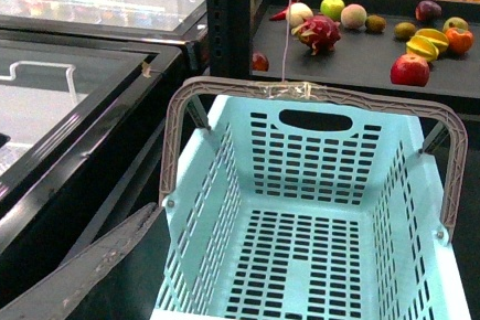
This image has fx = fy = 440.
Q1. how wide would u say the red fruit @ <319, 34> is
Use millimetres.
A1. 116 millimetres

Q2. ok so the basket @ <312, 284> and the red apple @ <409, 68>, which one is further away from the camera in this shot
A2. the red apple

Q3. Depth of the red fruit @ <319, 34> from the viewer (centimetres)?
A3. 124.2 centimetres

